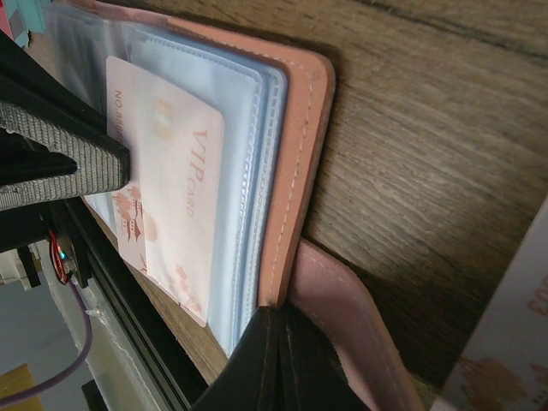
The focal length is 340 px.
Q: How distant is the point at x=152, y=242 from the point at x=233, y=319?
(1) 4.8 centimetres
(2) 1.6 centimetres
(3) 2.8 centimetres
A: (1)
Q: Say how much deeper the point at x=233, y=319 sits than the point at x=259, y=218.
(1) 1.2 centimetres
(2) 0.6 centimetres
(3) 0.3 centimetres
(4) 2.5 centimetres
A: (4)
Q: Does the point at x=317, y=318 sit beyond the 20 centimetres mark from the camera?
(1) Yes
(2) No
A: (2)
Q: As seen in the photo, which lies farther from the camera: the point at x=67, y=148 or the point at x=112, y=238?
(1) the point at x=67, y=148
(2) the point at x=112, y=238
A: (2)
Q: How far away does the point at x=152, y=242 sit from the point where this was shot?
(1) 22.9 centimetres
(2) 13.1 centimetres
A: (2)
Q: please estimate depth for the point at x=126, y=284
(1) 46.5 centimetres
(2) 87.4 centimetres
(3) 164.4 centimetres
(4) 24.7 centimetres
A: (4)
